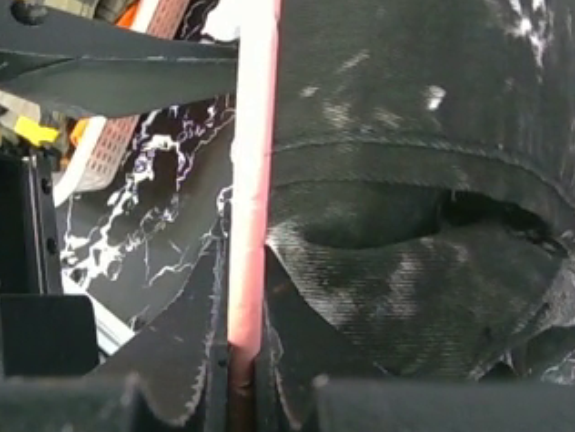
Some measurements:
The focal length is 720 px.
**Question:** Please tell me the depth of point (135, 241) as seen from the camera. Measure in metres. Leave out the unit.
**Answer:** 0.637

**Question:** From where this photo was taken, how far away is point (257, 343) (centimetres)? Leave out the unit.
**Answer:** 9.3

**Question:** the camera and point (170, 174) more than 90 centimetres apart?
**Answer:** nope

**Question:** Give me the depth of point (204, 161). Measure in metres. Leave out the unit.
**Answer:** 0.629

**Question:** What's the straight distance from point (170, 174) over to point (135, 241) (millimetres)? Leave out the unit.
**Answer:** 68

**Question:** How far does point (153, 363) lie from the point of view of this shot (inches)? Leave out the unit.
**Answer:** 3.3

